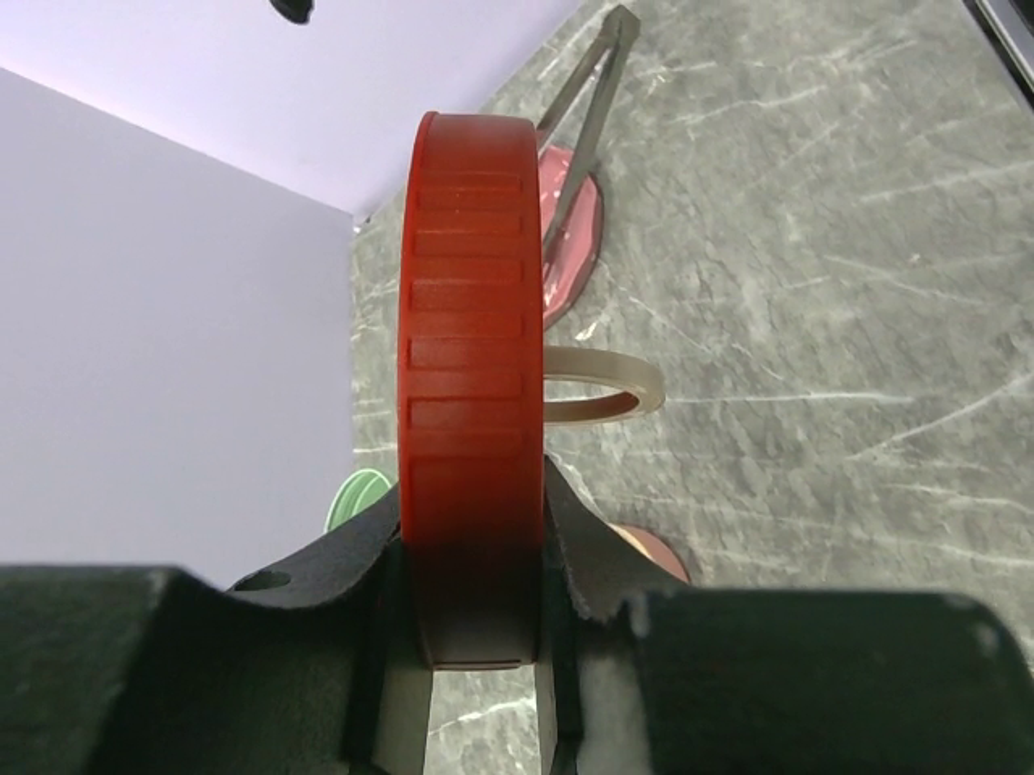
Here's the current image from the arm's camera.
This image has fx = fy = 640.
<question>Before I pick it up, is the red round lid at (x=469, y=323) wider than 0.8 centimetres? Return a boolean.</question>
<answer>True</answer>
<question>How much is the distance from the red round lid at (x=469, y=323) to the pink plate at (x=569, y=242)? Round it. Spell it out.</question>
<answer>Fifty centimetres.</answer>
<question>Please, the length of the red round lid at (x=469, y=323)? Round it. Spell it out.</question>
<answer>Nine centimetres.</answer>
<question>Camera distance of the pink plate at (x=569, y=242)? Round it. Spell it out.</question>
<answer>Fifty-seven centimetres.</answer>
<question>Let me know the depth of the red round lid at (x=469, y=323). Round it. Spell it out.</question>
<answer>Nine centimetres.</answer>
